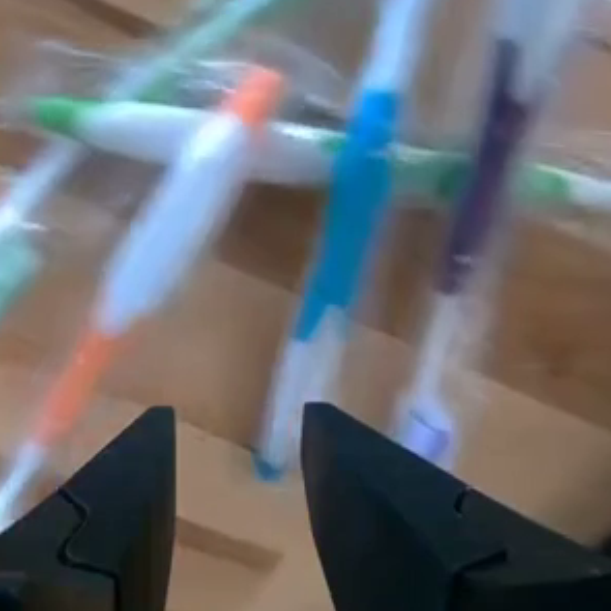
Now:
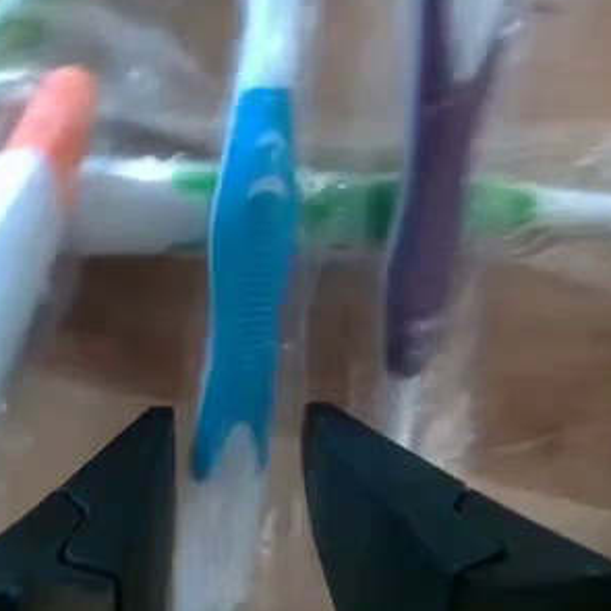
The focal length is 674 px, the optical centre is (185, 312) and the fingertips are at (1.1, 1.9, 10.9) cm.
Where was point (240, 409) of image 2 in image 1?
[333, 299]
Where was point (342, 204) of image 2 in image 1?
[426, 170]
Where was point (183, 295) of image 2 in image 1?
[312, 218]
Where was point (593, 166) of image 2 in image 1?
out of view
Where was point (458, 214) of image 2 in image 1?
[507, 188]
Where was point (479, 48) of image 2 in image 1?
[535, 82]
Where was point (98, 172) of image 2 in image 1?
[274, 130]
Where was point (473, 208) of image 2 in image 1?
[522, 184]
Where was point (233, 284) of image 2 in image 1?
[340, 218]
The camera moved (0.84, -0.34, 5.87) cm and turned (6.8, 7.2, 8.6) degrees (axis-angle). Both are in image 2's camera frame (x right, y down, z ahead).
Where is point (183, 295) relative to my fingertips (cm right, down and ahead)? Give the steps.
Same point in image 1: (312, 218)
Lens distortion: small
Corrected for the turn = (312, 218) rotated by (-6.8, -7.2, -8.6) degrees = (216, 288)
Disparity in x = 216 - 183 = 33 px
Pixels from centre = 216 - 185 = 31 px
Depth = (focal length * move right - pixels from centre * move ahead) / disparity = (674 * 0.84 - 31 * 5.87) / 33 = (566.16 - 181.97) / 33 = 384.19 / 33 = 11.6 cm
Right of the camera = (x - centre x) * depth / focal length = (183 - 185) * 11.6 / 674 = 0.0 cm
Down from the camera = (y - centre y) * depth / focal length = (295 - 312) * 11.6 / 674 = -0.3 cm
From the fingertips = (right, down, depth) - fingertips = (0.0, -0.3, 11.6) - (1.1, 1.9, 10.9) = (-1.1, -2.2, 0.7) cm
Between the fingers? maybe
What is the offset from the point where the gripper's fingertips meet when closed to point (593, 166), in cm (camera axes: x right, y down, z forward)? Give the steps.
Same point in image 1: out of view, so can't triangulate
Depth by eye ≈ 11.3 cm
Right of the camera = (x - centre x) * depth / focal length = (593 - 185) * 11.3 / 674 = 6.8 cm
Down from the camera = (y - centre y) * depth / focal length = (166 - 312) * 11.3 / 674 = -2.4 cm
From the fingertips = (right, down, depth) - fingertips = (6.8, -2.4, 11.3) - (1.1, 1.9, 10.9) = (5.7, -4.3, 0.4) cm
Between the fingers? no
